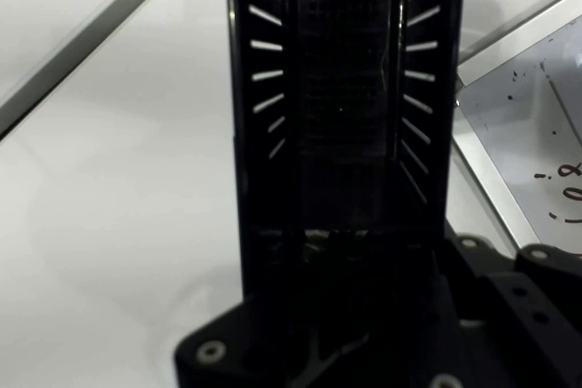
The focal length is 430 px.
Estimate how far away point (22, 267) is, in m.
0.321
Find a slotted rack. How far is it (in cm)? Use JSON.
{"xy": [344, 35], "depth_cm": 19.9}
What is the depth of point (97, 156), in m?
0.291
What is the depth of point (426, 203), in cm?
14.2
